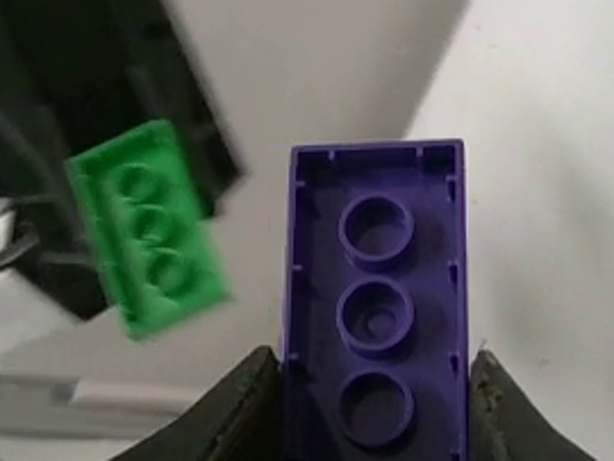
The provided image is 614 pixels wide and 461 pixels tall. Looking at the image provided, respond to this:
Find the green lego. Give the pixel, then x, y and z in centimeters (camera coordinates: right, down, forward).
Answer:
(151,232), at (-4.6, 0.1, 27.6)

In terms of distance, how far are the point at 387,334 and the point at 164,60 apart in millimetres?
197

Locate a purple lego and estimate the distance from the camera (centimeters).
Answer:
[374,323], 15.3 centimeters

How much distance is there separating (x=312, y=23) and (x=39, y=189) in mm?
508

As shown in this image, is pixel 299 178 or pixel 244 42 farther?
pixel 244 42

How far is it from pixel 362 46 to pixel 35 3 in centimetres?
51.8

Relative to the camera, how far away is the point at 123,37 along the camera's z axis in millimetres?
326

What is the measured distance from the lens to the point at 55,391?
992 millimetres

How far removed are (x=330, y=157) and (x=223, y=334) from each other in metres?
0.875

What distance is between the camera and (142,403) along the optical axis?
1.010 m

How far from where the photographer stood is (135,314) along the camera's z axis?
0.866 feet

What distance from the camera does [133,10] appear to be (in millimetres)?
330

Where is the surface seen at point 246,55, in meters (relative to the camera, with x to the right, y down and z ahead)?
(-0.052, -0.156, 0.815)

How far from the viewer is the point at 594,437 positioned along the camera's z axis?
505 millimetres

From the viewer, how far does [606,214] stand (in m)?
0.532

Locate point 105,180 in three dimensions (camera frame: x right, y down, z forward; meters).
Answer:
(-0.061, -0.015, 0.286)

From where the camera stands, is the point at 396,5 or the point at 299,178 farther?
the point at 396,5

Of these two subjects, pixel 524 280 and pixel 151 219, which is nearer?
pixel 151 219

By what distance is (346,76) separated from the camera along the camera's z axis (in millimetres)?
843
